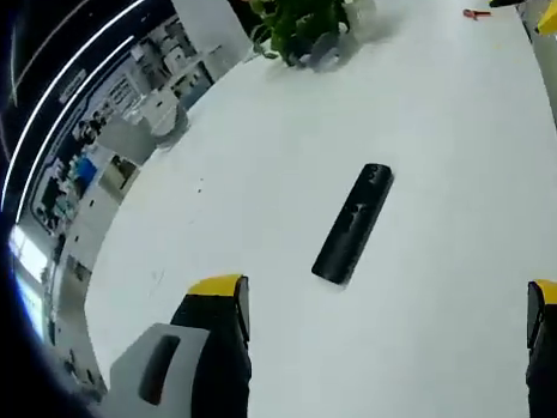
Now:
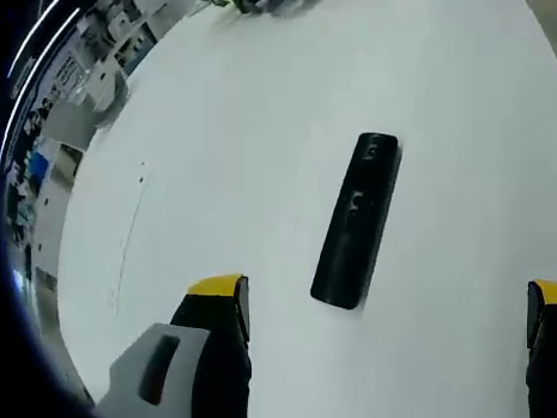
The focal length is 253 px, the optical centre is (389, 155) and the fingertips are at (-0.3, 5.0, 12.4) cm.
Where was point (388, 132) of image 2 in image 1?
[385, 163]
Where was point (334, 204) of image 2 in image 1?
[342, 213]
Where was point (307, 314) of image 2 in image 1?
[308, 287]
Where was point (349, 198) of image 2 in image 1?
[352, 208]
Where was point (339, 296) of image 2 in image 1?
[331, 272]
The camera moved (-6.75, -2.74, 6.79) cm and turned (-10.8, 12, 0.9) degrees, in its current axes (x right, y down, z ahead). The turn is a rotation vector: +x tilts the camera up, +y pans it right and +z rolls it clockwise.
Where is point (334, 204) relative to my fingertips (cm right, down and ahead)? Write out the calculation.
In image 1: (342, 213)
Lens distortion: small
With the camera's turn undone = (342, 213) rotated by (10.8, -12, -0.9) degrees = (287, 167)
Disparity in x = 287 - 334 = -47 px
Pixels from centre = 287 - 389 = -102 px
Depth = (focal length * move right - pixels from centre * move ahead) / disparity = (253 * (-6.75) - (-102) * 6.79) / (-47) = (-1707.75 - (-692.58)) / (-47) = -1015.17 / (-47) = 21.6 cm
Right of the camera: about -4.9 cm
Down from the camera: about 4.3 cm
Offset = (right, down, depth) - fingertips = (-4.9, 4.3, 21.6) - (-0.3, 5.0, 12.4) = (-4.6, -0.7, 9.2) cm
Would closing now pinch that exact spot? no
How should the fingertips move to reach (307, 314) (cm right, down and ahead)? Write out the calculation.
In image 1: (308, 287)
Lens distortion: significant, but it mostly cancels in the depth
With the camera's turn undone = (308, 287) rotated by (10.8, -12, -0.9) degrees = (256, 241)
Disparity in y = 241 - 314 = -73 px
Pixels from centre = 241 - 155 = 86 px
Depth = (focal length * move down - pixels from centre * move ahead) / disparity = (253 * (-2.74) - 86 * 6.79) / (-73) = (-693.22 - 583.94) / (-73) = -1277.16 / (-73) = 17.5 cm
Right of the camera: about -7.0 cm
Down from the camera: about 13.4 cm
Offset = (right, down, depth) - fingertips = (-7.0, 13.4, 17.5) - (-0.3, 5.0, 12.4) = (-6.7, 8.4, 5.1) cm
Would closing now pinch that exact spot? no
